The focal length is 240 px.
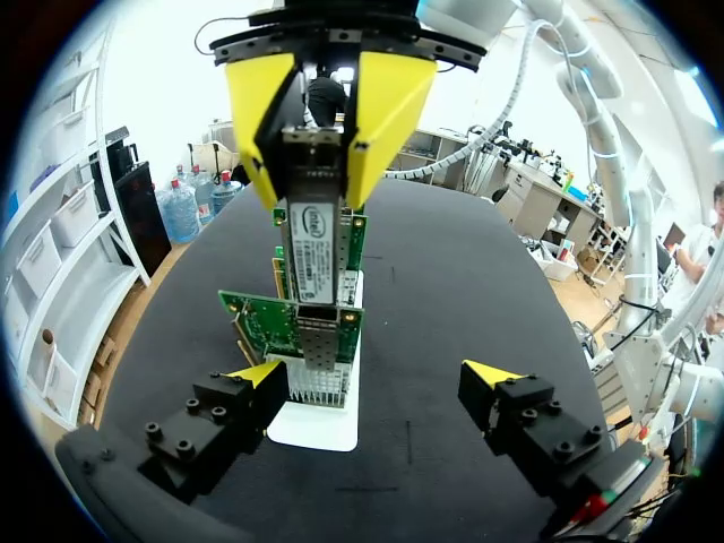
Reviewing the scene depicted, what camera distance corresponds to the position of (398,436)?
18.3cm

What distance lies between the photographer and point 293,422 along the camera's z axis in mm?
175

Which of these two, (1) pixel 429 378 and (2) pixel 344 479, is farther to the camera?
(1) pixel 429 378

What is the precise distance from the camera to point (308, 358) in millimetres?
106

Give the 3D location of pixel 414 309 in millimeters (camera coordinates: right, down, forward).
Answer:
(53, 42, 302)

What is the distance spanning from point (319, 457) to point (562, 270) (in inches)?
92.43

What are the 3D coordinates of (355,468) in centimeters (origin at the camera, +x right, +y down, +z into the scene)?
(-1.5, 16.5, 15.5)

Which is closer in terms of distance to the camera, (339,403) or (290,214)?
(290,214)

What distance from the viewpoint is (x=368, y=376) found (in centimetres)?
22.6

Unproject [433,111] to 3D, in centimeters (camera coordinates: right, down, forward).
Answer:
(70.0, -190.8, 220.4)

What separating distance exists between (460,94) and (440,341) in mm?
2959

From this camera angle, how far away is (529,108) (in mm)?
1891

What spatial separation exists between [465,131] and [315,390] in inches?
119.15

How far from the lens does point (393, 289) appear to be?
32.2cm

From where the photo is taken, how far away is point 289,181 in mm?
55

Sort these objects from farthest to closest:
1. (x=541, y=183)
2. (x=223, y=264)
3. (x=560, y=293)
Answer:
(x=560, y=293), (x=541, y=183), (x=223, y=264)

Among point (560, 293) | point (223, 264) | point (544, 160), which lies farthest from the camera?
point (544, 160)

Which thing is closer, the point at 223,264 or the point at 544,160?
the point at 223,264

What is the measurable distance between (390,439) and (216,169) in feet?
6.945

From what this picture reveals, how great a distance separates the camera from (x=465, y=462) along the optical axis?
0.164 metres

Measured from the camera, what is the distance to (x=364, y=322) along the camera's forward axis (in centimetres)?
27.3

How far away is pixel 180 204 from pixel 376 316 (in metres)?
1.718

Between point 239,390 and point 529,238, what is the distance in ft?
7.422
